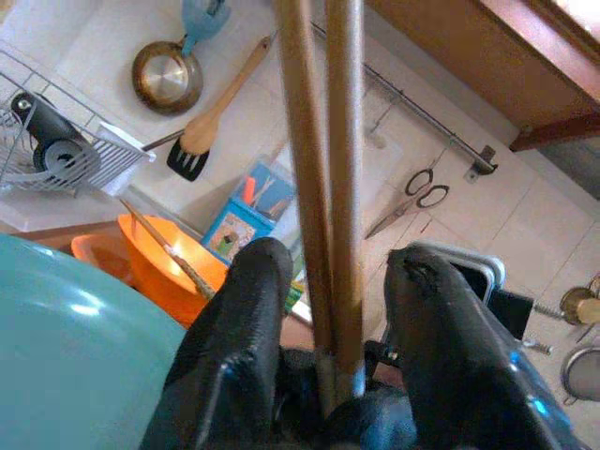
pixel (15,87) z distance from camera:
0.65 metres
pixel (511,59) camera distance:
0.65 metres
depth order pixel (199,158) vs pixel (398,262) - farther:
pixel (199,158)
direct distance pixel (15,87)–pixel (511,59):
0.86 metres
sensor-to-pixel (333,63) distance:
0.08 metres
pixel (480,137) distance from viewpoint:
0.85 metres
